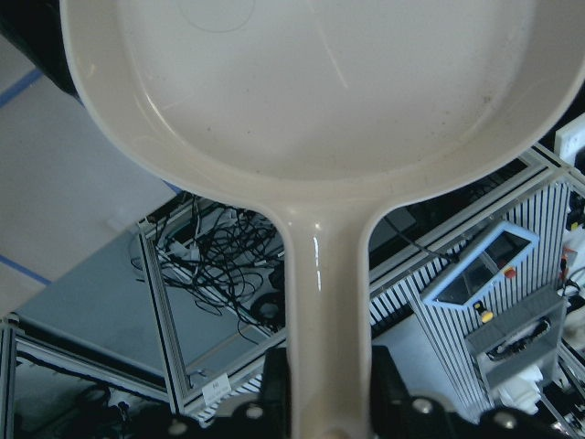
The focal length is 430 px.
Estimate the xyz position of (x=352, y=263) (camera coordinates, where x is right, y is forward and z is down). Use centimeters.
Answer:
(2.0, 14.6, 1.5)

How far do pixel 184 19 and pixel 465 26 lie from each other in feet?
0.427

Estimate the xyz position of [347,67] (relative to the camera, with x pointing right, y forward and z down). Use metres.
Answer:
(0.026, 0.204, -0.073)

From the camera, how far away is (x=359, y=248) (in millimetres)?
148

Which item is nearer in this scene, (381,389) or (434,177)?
(381,389)

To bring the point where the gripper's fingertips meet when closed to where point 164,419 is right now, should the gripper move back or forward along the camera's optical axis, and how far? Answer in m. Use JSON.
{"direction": "back", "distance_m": 0.054}

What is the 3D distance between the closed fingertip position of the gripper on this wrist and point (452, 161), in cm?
10.0

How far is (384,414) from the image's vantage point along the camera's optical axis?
12.3 centimetres

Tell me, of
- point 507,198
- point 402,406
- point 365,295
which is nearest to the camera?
point 402,406

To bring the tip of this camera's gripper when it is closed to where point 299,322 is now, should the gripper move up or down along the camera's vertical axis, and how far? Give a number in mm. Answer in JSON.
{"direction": "up", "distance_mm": 23}

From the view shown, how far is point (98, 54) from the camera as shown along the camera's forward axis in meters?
0.180

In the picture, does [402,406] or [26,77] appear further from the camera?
[26,77]

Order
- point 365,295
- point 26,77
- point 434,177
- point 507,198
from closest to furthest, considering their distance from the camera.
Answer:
point 365,295, point 434,177, point 26,77, point 507,198

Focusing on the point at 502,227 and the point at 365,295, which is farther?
the point at 502,227

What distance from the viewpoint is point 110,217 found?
0.580m

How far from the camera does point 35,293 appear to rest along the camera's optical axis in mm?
610

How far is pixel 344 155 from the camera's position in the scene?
0.201 m

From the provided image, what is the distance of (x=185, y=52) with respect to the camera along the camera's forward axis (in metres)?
0.204

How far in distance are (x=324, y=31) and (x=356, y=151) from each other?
59 millimetres

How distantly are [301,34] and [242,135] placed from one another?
2.20 inches

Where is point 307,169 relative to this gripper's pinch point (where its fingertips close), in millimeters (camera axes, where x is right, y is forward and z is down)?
(-6, 40, -81)

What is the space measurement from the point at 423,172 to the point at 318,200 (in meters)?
0.050

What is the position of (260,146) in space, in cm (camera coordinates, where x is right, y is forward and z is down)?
(-1.6, 20.4, -3.5)

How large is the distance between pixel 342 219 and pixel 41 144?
1.518ft

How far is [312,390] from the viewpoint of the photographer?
0.135 metres

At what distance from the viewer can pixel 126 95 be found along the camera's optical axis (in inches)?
7.41

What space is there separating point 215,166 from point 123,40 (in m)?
0.072
